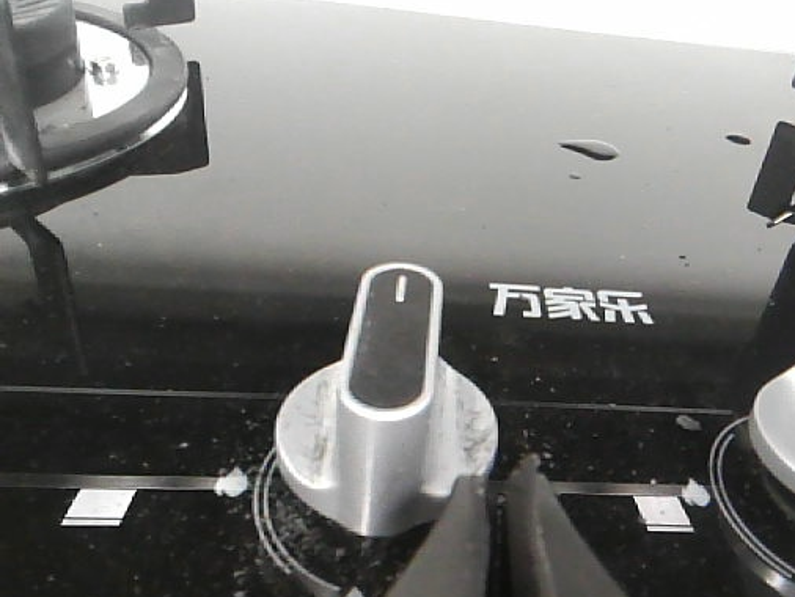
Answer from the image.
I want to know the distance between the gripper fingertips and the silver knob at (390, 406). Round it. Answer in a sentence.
Distance is 3 centimeters.
